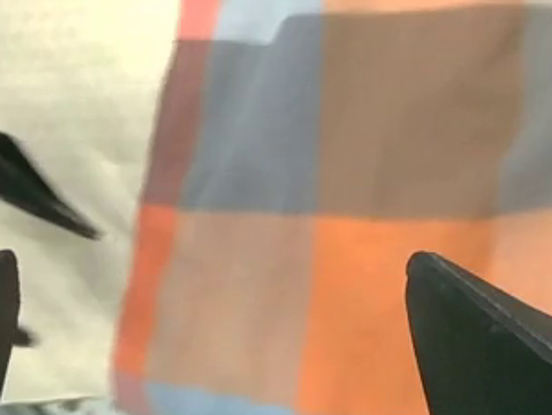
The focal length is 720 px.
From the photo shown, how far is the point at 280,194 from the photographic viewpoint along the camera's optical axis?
0.398 meters

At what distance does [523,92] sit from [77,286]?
0.973 feet

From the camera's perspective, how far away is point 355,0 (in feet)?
1.214

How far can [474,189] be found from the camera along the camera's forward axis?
0.347 m

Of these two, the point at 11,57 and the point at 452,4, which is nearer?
the point at 452,4

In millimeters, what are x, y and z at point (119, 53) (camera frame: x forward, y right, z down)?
(461, -102, -100)

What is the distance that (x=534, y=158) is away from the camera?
1.094ft

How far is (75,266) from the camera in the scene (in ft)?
1.544

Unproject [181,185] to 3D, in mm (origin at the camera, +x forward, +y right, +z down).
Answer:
(432, -57, -13)

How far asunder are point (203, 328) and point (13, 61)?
0.809 ft

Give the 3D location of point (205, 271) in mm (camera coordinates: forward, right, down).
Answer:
(419, -42, 37)

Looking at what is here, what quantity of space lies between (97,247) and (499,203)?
9.99 inches

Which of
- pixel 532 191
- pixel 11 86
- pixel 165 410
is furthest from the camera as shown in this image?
pixel 11 86

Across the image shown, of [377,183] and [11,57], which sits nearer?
[377,183]

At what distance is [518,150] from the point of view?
1.104 feet

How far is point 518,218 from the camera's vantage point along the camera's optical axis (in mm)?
337

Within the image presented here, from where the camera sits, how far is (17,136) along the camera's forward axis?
1.617 feet

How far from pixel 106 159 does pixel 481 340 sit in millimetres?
383

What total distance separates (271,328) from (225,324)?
0.029 metres

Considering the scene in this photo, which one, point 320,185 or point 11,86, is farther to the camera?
point 11,86

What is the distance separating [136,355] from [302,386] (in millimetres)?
112

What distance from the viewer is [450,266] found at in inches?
5.37

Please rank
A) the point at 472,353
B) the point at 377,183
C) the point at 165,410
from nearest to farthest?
the point at 472,353 → the point at 377,183 → the point at 165,410
